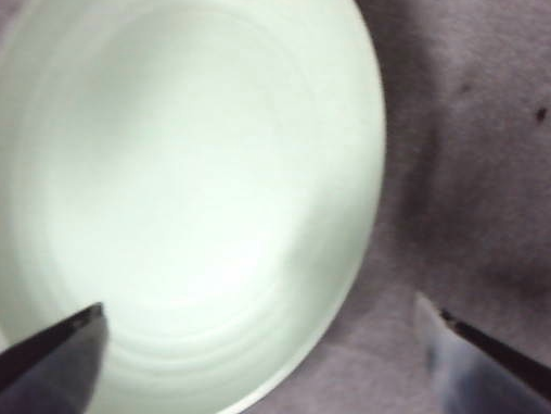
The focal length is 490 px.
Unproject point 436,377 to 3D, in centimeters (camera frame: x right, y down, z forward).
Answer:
(4.0, 4.2, 12.2)

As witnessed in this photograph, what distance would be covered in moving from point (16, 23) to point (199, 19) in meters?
0.086

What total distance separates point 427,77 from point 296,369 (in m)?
0.113

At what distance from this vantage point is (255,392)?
0.507ft

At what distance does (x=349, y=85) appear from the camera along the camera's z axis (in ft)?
0.513

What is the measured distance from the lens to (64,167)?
0.230 metres

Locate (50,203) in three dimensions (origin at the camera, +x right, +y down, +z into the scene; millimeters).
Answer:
(-107, -2, 231)

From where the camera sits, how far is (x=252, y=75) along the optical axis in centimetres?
19.0

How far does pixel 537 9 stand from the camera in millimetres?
155

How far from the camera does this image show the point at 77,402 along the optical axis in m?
0.111

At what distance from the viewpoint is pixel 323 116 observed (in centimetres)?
17.0

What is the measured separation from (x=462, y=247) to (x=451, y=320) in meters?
0.042

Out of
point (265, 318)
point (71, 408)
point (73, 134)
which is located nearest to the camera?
point (71, 408)

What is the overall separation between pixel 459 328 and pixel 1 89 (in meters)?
0.220

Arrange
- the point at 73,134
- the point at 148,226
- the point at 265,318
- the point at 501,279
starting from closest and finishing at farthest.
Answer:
the point at 501,279, the point at 265,318, the point at 148,226, the point at 73,134

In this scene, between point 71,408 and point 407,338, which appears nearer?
point 71,408

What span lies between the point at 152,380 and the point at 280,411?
0.052 meters

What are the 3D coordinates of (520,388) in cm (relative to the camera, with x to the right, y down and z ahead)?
(4.5, 3.4, 9.1)

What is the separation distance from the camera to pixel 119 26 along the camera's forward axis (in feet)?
0.719

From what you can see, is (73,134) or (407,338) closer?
(407,338)

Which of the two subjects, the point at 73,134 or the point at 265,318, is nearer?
the point at 265,318

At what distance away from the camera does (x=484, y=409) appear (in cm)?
10.2

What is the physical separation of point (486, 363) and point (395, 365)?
2.56 inches
